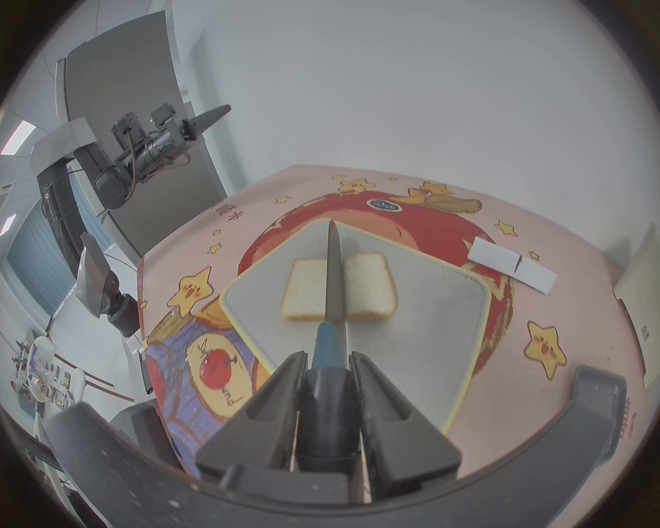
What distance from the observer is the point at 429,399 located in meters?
0.099

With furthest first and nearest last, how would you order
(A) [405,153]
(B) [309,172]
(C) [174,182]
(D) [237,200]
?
(C) [174,182] > (B) [309,172] > (D) [237,200] > (A) [405,153]

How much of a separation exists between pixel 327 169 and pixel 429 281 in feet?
1.482

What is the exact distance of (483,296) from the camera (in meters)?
0.146

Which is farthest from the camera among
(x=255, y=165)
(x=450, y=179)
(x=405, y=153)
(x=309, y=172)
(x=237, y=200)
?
(x=255, y=165)

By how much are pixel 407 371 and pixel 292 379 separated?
0.323 feet

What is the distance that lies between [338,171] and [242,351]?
0.484 meters

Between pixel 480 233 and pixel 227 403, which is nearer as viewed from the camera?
pixel 227 403

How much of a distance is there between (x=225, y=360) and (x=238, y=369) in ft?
0.060

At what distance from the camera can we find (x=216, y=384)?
0.419 feet

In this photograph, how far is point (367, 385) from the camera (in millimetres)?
61

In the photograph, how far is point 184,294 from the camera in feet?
0.708

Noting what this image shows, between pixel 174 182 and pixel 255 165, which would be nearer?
pixel 174 182

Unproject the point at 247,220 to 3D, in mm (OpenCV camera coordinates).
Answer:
(-167, -89, 339)

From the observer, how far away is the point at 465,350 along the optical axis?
0.117 meters

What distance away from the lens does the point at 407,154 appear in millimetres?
363

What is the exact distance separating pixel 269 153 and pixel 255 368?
769 millimetres

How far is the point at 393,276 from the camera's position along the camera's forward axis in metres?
0.185

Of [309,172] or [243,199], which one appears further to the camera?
[309,172]

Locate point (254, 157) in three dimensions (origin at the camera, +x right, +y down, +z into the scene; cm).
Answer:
(-34.3, -49.2, 71.2)

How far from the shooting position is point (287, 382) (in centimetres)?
6.3

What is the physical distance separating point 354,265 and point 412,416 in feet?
0.501

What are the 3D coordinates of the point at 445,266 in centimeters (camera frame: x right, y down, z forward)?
(13.3, 0.4, 18.2)
